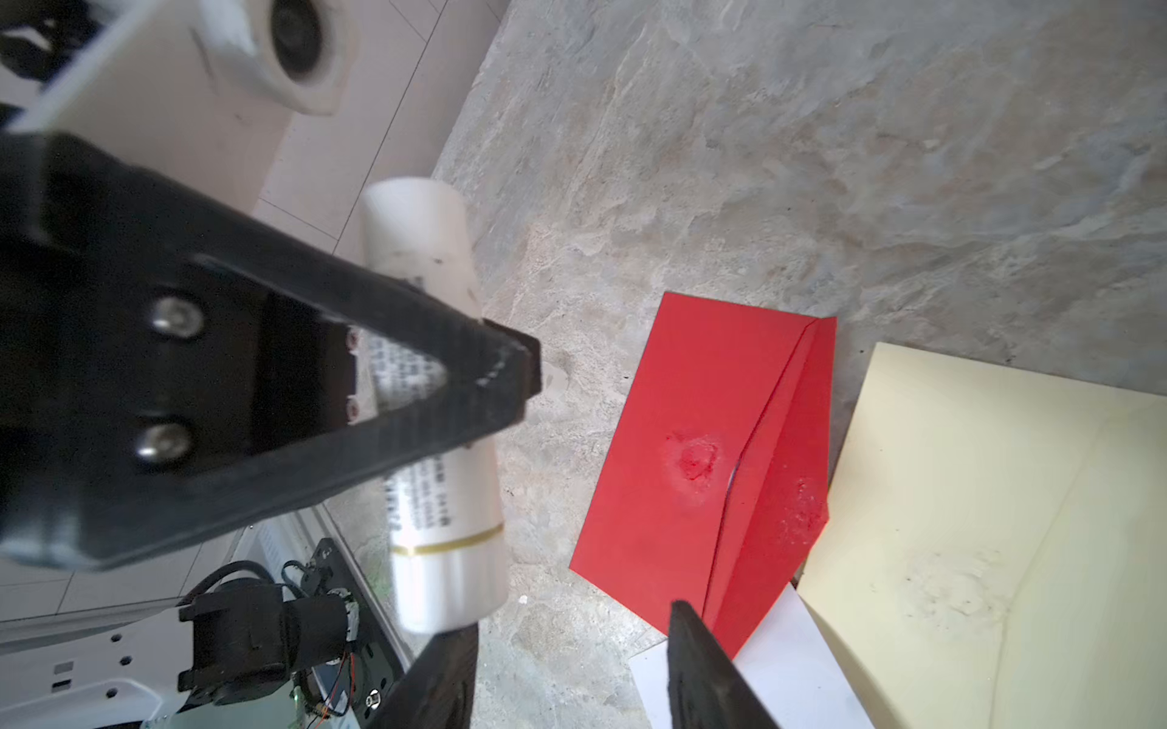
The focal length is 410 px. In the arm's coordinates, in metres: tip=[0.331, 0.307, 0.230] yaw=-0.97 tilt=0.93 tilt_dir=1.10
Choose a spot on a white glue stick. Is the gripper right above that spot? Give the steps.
White glue stick: at (442, 505)
Where the gripper would land: (735, 565)
Gap right in the image: about -0.009 m
Gap up in the image: about 0.024 m
Image right, in the arm's axes = (cos(yaw), sin(yaw)) = (cos(-0.97), sin(-0.97)) = (0.565, -0.825)
Image up, in the arm's axes = (-sin(yaw), cos(yaw)) = (0.825, 0.565)
Move = gap right * image right + gap up * image up = -0.009 * (0.565, -0.825) + 0.024 * (0.825, 0.565) = (0.015, 0.021) m
Target = tip + move = (0.331, 0.307) + (0.015, 0.021) = (0.346, 0.328) m
Length of the move = sqrt(0.015^2 + 0.021^2) = 0.026 m
Lined up (within 0.02 m)? 0.026 >= 0.02, so no
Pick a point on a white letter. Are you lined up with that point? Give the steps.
White letter: at (777, 663)
Where the gripper would land: (735, 565)
Gap right in the image: about 0.017 m
Gap up in the image: about -0.049 m
Image right, in the arm's axes = (cos(yaw), sin(yaw)) = (cos(-0.97), sin(-0.97)) = (0.565, -0.825)
Image up, in the arm's axes = (-sin(yaw), cos(yaw)) = (0.825, 0.565)
Move = gap right * image right + gap up * image up = 0.017 * (0.565, -0.825) + (-0.049) * (0.825, 0.565) = (-0.031, -0.042) m
Target = tip + move = (0.331, 0.307) + (-0.031, -0.042) = (0.300, 0.265) m
Length of the move = sqrt((-0.031)^2 + (-0.042)^2) = 0.052 m
Lined up (within 0.02 m)? 0.052 >= 0.02, so no
